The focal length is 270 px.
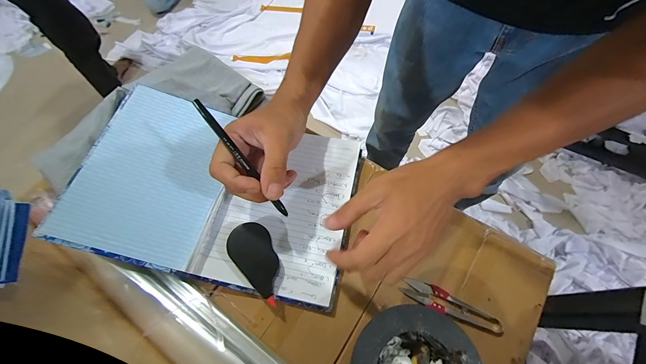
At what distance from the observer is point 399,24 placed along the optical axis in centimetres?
56.2

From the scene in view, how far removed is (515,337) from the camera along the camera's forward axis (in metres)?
0.277

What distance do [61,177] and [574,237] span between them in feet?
4.810

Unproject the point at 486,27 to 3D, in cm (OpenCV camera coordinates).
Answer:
(27.2, -25.7, 45.4)

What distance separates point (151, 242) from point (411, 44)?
556 mm

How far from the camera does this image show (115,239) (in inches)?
11.37

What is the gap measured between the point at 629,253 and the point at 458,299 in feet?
3.879

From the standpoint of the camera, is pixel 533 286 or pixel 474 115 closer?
pixel 533 286

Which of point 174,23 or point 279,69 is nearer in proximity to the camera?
point 279,69

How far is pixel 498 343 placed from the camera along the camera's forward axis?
10.87 inches

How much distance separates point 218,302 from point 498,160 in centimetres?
32.5

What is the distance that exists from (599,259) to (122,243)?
141.2 cm

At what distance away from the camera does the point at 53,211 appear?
28.2 cm

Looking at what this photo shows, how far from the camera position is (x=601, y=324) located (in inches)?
12.67

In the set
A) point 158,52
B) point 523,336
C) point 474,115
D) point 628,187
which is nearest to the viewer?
point 523,336

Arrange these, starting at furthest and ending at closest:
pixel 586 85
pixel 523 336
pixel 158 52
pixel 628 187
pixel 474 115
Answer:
pixel 158 52 > pixel 628 187 > pixel 474 115 > pixel 523 336 > pixel 586 85

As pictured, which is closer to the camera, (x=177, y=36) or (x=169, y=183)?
(x=169, y=183)

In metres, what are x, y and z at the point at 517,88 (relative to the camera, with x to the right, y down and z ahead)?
(0.364, -0.175, 0.510)

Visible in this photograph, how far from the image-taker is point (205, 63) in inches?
16.61

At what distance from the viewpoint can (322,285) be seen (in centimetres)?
28.7

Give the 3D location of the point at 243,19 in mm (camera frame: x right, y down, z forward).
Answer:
(-479, -974, 1639)

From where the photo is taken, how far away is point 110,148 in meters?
0.318

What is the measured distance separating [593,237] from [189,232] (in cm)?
138.0
